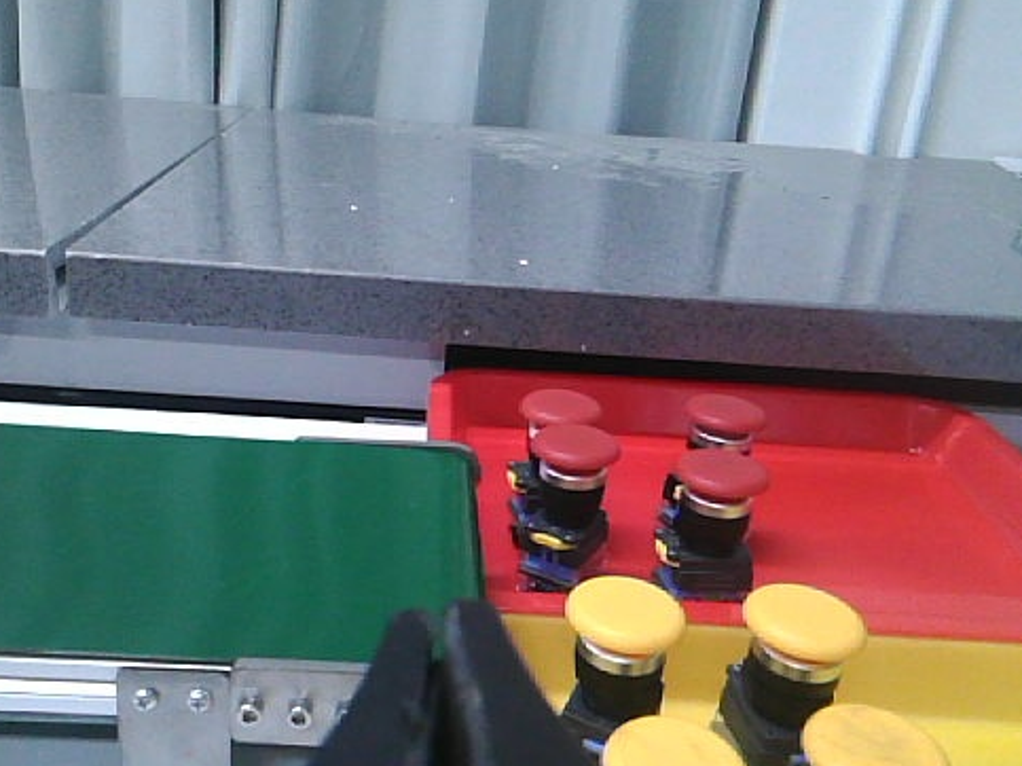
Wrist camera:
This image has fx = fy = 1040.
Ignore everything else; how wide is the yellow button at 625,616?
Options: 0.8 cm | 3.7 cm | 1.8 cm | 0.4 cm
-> 3.7 cm
